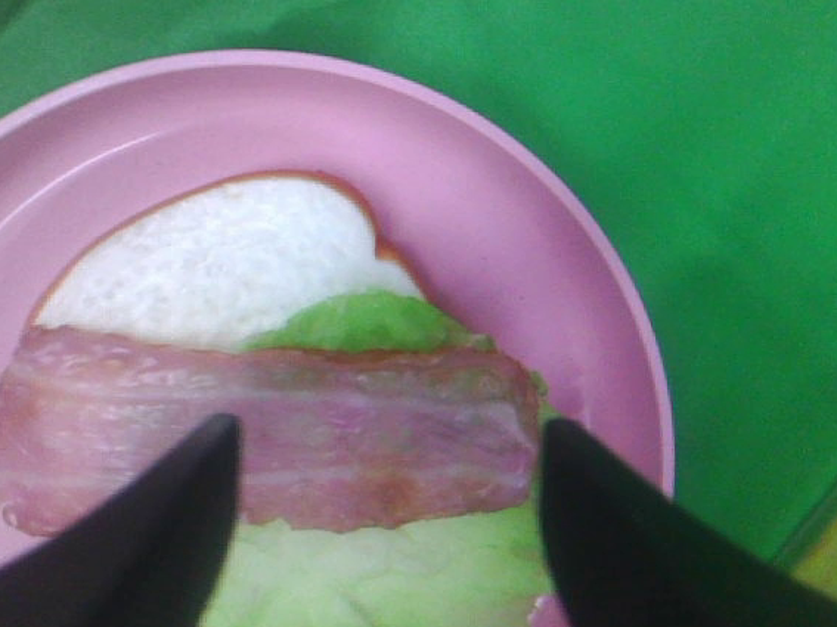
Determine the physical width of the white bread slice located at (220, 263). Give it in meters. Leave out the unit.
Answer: 0.037
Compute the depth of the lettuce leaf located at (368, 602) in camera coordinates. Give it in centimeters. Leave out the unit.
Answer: 18.5
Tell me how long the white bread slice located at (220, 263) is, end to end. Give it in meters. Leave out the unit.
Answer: 0.081
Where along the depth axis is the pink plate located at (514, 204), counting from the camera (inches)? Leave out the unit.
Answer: 7.5
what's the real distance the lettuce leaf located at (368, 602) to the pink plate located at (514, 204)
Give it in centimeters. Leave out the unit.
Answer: 10.7
